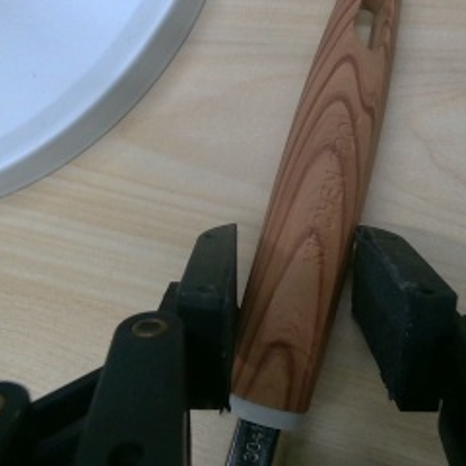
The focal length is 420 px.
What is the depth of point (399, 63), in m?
0.120
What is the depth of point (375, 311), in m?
0.080
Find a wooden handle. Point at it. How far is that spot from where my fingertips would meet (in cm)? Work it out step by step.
Where the fingertips would meet: at (294, 257), depth: about 11.2 cm
Wooden handle: at (321, 189), depth: about 10.1 cm
Ahead = object depth - fingertip depth = 10.1 - 11.2 = -1.1 cm
Right of the fingertips: about 0.5 cm
Down from the fingertips: about -1.7 cm
Distance = sqrt(ahead^2 + right^2 + down^2) = sqrt((-1.1)^2 + 0.5^2 + (-1.7)^2) = 2.1 cm
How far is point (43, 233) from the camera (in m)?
0.132
